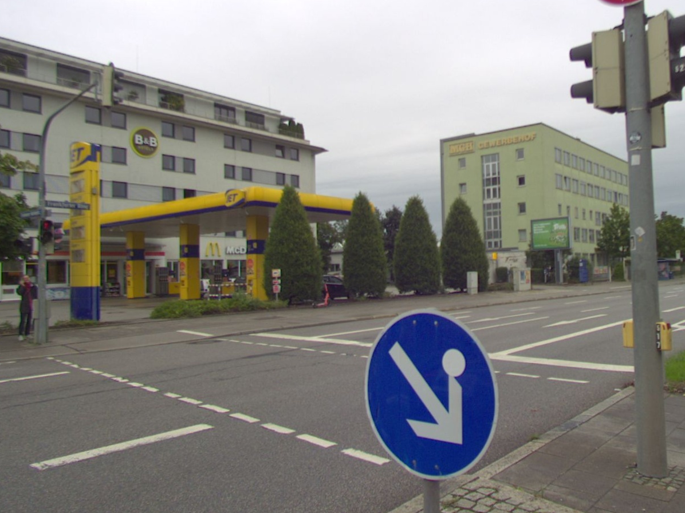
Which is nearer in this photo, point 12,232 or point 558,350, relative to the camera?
point 558,350

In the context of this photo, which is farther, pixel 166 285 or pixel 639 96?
pixel 166 285

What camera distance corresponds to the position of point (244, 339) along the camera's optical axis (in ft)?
52.3

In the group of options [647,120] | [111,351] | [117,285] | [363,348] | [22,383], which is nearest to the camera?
[647,120]

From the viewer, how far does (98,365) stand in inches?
484

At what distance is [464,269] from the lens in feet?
118

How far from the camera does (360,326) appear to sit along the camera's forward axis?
18964mm

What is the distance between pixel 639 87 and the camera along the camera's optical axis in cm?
383

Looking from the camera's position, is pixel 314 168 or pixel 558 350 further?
pixel 314 168

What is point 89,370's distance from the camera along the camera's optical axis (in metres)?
11.5

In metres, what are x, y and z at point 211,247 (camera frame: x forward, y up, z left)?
(53.72, 0.76, 11.71)

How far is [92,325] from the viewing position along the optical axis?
19.2 meters

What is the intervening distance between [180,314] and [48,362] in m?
8.51

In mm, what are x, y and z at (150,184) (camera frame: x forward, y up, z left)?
(49869, 5867, 15794)

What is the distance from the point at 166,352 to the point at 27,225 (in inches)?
317

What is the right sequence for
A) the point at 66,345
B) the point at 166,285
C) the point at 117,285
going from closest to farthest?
the point at 66,345 < the point at 166,285 < the point at 117,285

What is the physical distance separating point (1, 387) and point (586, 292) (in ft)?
132

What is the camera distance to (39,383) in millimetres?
10088

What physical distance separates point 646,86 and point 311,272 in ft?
73.6

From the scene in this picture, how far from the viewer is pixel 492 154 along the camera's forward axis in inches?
2821

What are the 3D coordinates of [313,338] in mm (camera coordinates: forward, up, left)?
(15150, -2089, 729)

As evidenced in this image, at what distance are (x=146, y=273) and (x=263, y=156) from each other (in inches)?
800

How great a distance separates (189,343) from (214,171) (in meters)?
40.2
